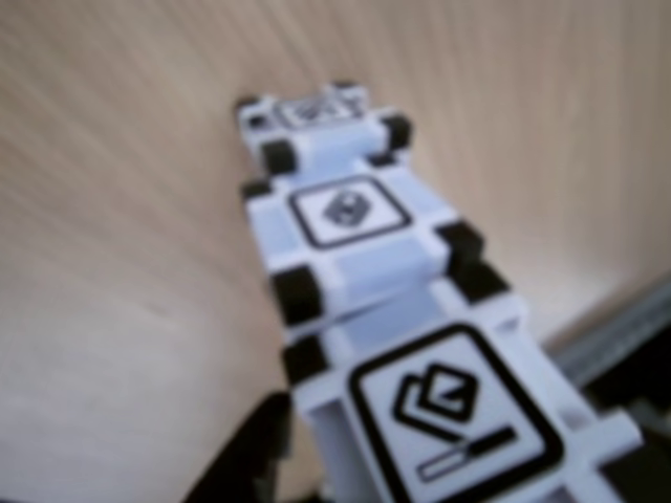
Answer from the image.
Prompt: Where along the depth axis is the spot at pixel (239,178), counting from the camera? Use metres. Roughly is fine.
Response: 0.15 metres

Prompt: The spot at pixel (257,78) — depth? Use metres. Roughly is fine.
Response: 0.12 metres

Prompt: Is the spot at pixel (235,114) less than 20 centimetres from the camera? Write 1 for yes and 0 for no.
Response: 1

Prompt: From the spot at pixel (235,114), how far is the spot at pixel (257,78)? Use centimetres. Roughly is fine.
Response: 2 centimetres

